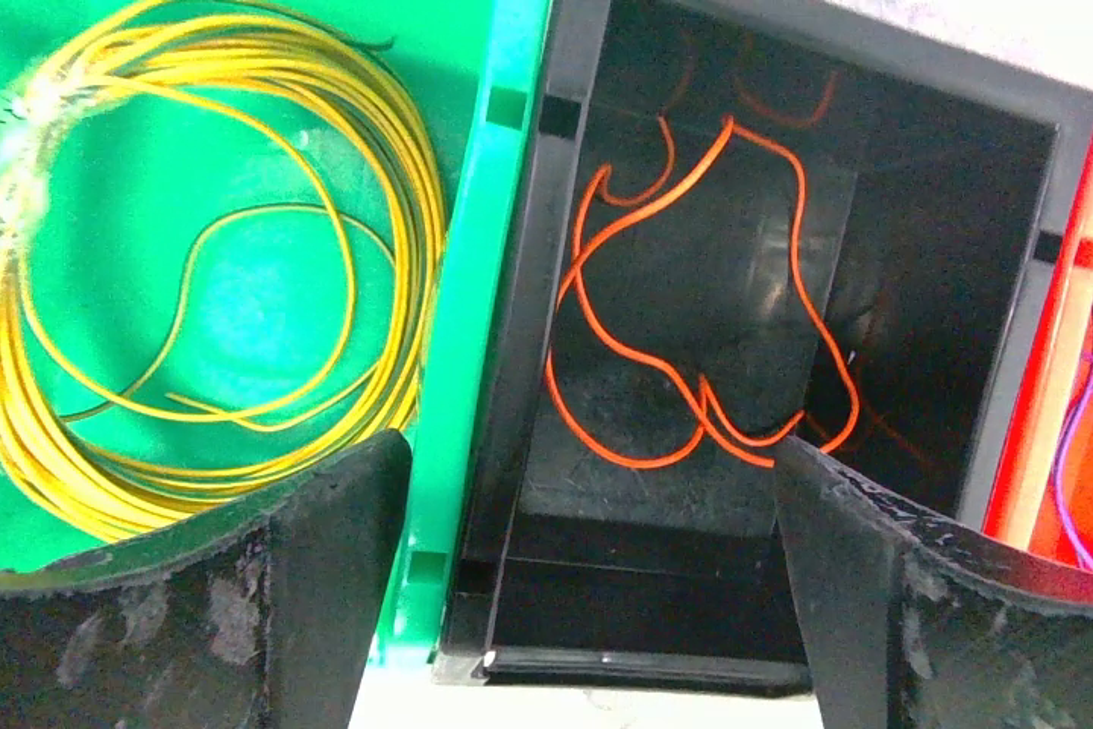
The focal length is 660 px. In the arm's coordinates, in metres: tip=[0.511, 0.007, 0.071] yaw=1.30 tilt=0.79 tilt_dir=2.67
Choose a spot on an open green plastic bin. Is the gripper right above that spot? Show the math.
Open green plastic bin: at (492, 228)
Where the gripper would land: (561, 403)
Error right in the picture ≈ -0.022 m
Error up in the picture ≈ 0.045 m
Picture right, in the arm's axes = (cos(yaw), sin(yaw)) = (cos(1.30), sin(1.30)) = (0.267, 0.964)
Picture up, in the arm's axes = (-sin(yaw), cos(yaw)) = (-0.964, 0.267)
Move = error right × picture right + error up × picture up = -0.022 × (0.267, 0.964) + 0.045 × (-0.964, 0.267) = (-0.049, -0.009) m
Target = tip + move = (0.511, 0.007) + (-0.049, -0.009) = (0.462, -0.002) m
Distance to move = √((-0.049)² + (-0.009)²) = 0.050 m
Lined up (within 0.02 m)? 0.050 ≥ 0.02, so no
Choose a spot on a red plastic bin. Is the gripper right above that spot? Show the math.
Red plastic bin: at (1070, 348)
Where the gripper would land: (561, 403)
Error right in the picture ≈ 0.101 m
Error up in the picture ≈ 0.024 m
Picture right, in the arm's axes = (cos(yaw), sin(yaw)) = (cos(1.30), sin(1.30)) = (0.267, 0.964)
Picture up, in the arm's axes = (-sin(yaw), cos(yaw)) = (-0.964, 0.267)
Move = error right × picture right + error up × picture up = 0.101 × (0.267, 0.964) + 0.024 × (-0.964, 0.267) = (0.004, 0.104) m
Target = tip + move = (0.511, 0.007) + (0.004, 0.104) = (0.515, 0.111) m
Distance to move = √(0.004² + 0.104²) = 0.104 m
Lined up (within 0.02 m)? 0.104 ≥ 0.02, so no
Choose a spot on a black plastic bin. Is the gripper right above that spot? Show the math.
Black plastic bin: at (1039, 196)
Where the gripper would land: (561, 403)
Error right in the picture ≈ 0.091 m
Error up in the picture ≈ 0.055 m
Picture right, in the arm's axes = (cos(yaw), sin(yaw)) = (cos(1.30), sin(1.30)) = (0.267, 0.964)
Picture up, in the arm's axes = (-sin(yaw), cos(yaw)) = (-0.964, 0.267)
Move = error right × picture right + error up × picture up = 0.091 × (0.267, 0.964) + 0.055 × (-0.964, 0.267) = (-0.029, 0.102) m
Target = tip + move = (0.511, 0.007) + (-0.029, 0.102) = (0.482, 0.109) m
Distance to move = √((-0.029)² + 0.102²) = 0.106 m
Lined up (within 0.02 m)? 0.106 ≥ 0.02, so no
